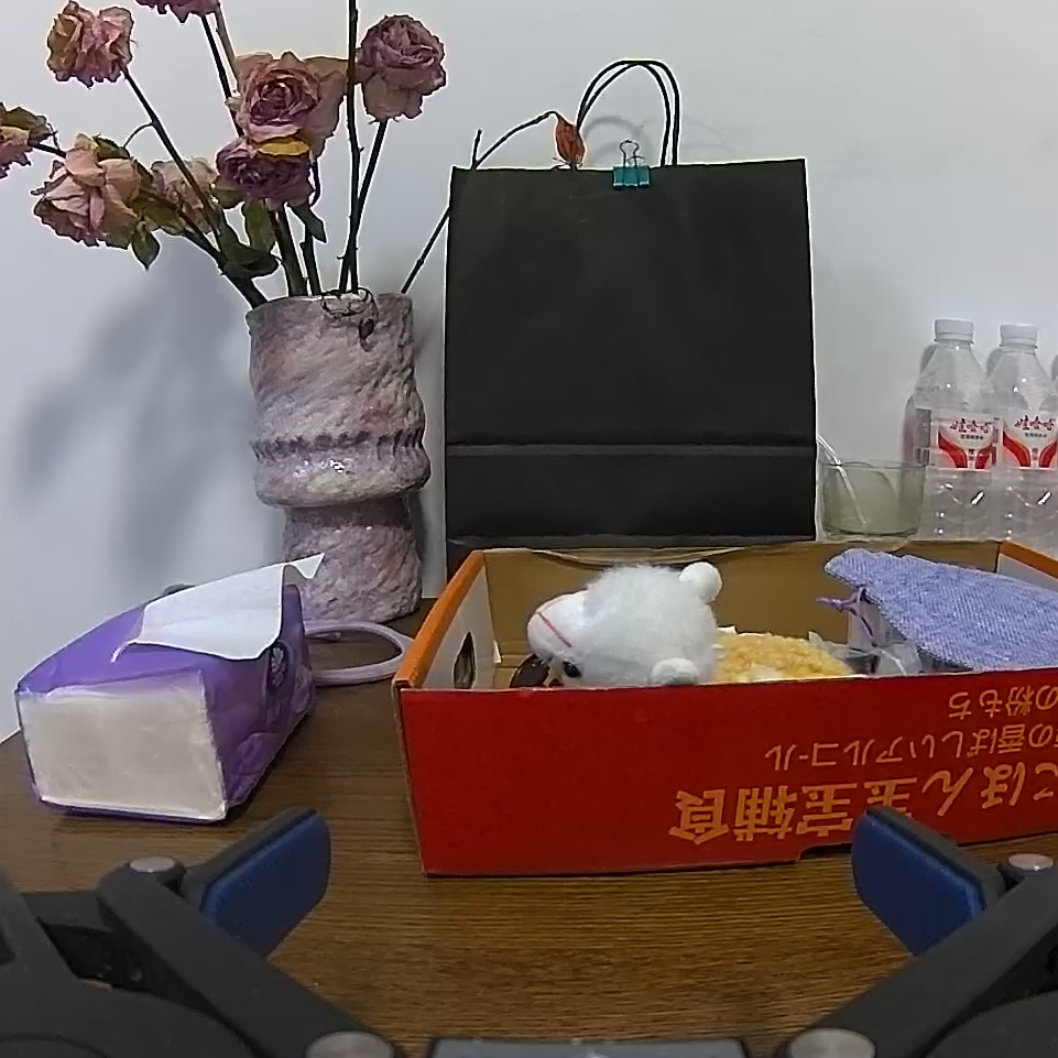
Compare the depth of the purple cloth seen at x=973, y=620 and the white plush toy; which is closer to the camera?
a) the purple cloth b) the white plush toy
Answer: b
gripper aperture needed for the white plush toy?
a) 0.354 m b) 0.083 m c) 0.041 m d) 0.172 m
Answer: c
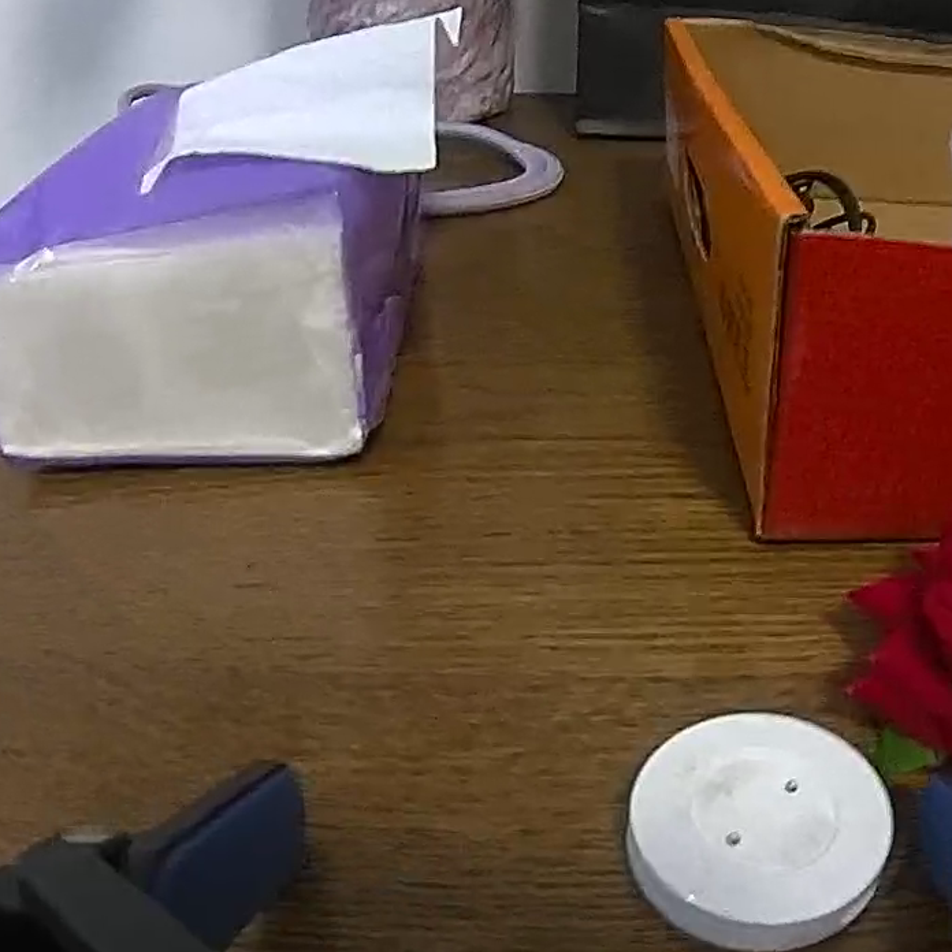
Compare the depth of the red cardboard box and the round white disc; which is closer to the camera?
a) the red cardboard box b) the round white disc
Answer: b
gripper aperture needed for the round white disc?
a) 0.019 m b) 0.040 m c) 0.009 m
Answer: b
